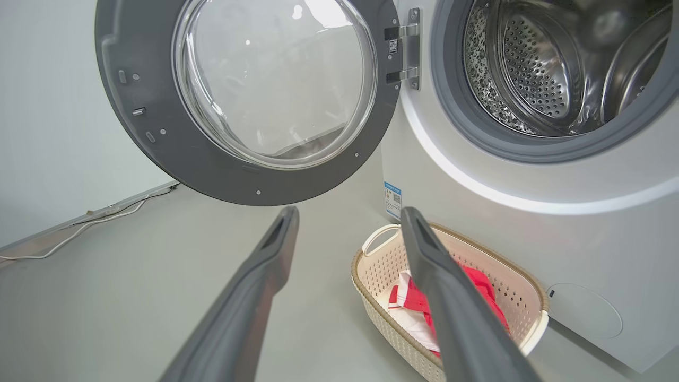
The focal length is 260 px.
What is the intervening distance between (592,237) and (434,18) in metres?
0.394

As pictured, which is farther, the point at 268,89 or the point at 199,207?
the point at 199,207

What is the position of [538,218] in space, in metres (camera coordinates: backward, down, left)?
(-0.395, 0.045, -0.308)

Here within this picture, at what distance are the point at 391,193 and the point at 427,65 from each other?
1.081ft

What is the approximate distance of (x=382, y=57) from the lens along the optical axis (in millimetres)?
432

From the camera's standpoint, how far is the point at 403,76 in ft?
1.573

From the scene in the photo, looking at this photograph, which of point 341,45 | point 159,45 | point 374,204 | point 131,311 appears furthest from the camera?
point 374,204

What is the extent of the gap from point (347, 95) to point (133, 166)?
2.851ft

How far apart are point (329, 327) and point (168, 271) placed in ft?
1.595

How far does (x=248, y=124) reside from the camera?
36.9 cm

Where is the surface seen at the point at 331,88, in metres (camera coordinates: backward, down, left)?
(-0.388, -0.147, 0.007)

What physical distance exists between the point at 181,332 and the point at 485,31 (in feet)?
3.165

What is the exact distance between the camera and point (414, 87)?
1.648 ft

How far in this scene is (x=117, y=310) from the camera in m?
0.625

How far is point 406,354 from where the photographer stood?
1.334 ft

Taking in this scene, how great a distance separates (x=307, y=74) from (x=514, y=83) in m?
0.585

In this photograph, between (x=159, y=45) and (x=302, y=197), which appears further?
(x=302, y=197)

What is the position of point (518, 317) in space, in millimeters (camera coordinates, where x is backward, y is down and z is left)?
(-410, 205, -290)

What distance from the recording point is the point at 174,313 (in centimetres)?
60.0

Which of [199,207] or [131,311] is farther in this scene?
[199,207]

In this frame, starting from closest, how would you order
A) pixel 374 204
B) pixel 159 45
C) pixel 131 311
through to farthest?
pixel 159 45, pixel 131 311, pixel 374 204

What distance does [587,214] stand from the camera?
1.107 ft

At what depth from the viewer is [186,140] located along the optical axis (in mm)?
367
